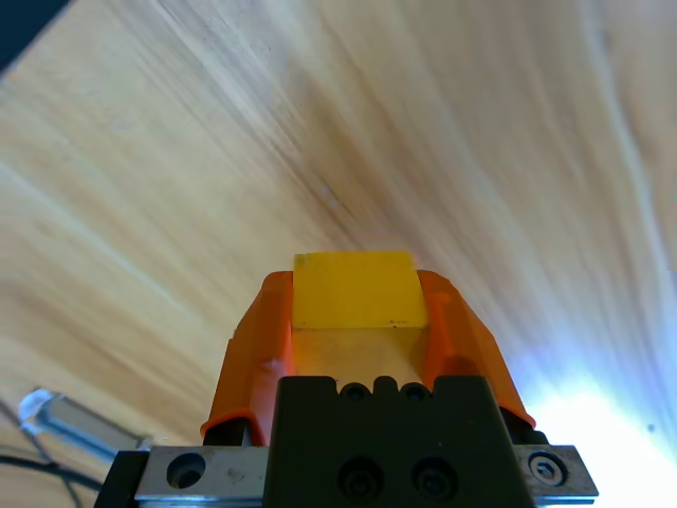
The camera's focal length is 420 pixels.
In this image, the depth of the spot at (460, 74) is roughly 0.155 m.
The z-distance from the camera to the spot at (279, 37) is 0.146 m.
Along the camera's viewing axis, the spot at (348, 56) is 0.150 m out.
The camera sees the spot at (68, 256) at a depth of 0.197 m.
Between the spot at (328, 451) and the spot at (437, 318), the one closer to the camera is the spot at (328, 451).
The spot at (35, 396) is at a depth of 0.252 m.
